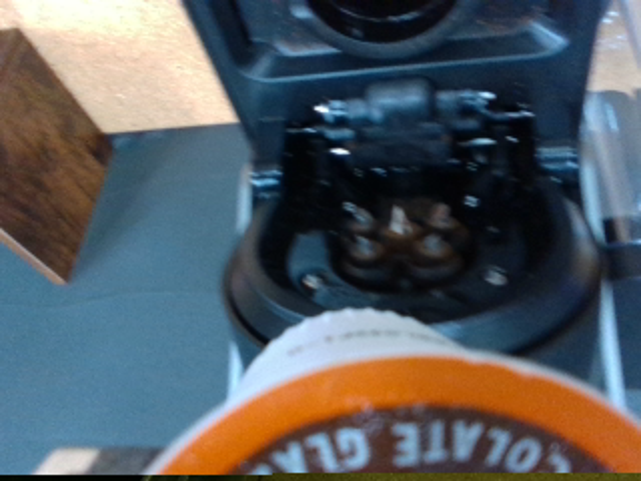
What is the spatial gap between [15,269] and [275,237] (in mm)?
512

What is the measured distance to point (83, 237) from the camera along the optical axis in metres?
0.608

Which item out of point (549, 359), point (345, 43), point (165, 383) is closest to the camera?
point (549, 359)

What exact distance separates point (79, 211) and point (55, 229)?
0.039m

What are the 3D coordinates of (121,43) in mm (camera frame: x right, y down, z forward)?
(-187, -175, 549)

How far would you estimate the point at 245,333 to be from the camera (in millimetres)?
155

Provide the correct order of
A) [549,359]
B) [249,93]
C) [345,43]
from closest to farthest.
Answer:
[549,359] < [345,43] < [249,93]

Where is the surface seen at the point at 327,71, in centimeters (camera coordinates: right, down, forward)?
(-0.1, -5.5, 20.1)

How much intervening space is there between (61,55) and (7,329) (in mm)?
256

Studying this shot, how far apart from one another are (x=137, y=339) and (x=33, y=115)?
0.226 meters

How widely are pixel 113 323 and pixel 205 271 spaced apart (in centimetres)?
9.0

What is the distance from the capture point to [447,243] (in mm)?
170

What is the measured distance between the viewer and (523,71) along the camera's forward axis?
19.2 centimetres

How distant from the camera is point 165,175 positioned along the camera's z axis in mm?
616

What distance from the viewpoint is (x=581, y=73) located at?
0.190 meters

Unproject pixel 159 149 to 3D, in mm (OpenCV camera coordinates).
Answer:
(-179, -94, 640)

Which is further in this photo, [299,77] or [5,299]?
[5,299]

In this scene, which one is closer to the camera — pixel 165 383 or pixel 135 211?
pixel 165 383

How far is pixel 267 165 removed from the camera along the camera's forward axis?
214mm

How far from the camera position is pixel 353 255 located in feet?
0.568

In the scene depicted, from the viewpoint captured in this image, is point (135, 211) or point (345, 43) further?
point (135, 211)

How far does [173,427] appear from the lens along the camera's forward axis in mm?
459

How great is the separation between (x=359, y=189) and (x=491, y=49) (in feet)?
0.198
